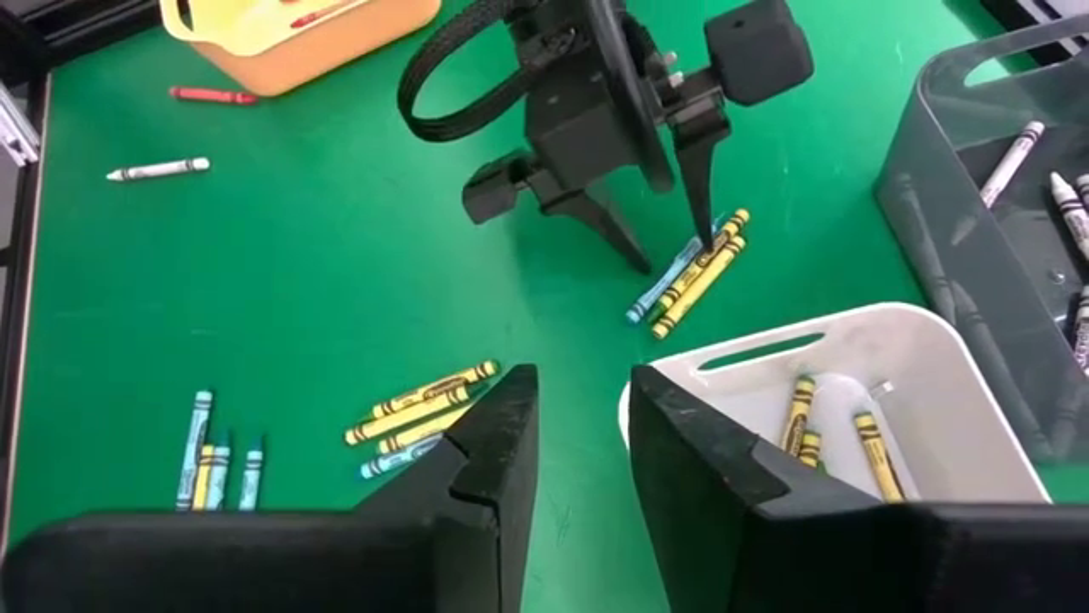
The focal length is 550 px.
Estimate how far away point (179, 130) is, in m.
0.463
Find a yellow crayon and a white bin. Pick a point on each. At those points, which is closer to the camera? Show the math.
Yellow crayon: pixel (664, 326), depth ~ 31.3 cm
White bin: pixel (878, 343), depth ~ 24.2 cm
Compare the depths: 24.2 < 31.3
Closer to the camera: white bin
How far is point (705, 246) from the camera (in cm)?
31.7
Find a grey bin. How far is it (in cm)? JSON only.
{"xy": [999, 266], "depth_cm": 23.2}
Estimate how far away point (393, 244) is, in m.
0.378
